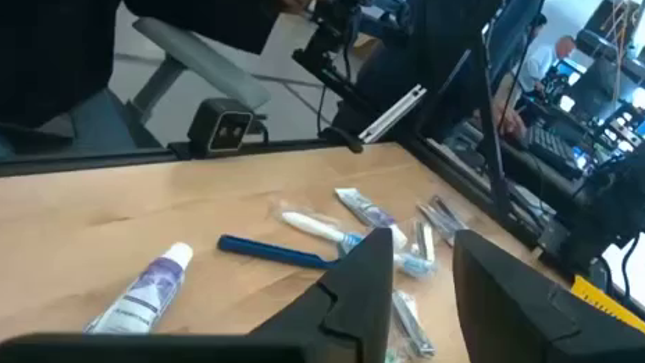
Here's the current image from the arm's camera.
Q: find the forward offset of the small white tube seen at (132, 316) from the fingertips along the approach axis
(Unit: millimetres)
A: 94 mm
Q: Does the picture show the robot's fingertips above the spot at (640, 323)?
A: yes
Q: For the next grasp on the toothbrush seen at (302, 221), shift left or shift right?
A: left
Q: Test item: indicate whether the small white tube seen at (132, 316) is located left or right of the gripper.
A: left
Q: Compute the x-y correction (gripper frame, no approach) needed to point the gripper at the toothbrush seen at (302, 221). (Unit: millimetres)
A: 92 mm to the left, 136 mm down
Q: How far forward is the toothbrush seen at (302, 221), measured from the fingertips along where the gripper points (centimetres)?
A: 27.5 cm
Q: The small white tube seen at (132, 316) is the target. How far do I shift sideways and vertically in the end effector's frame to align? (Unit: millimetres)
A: 145 mm to the left, 98 mm down
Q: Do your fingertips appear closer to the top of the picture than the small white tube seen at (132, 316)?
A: yes
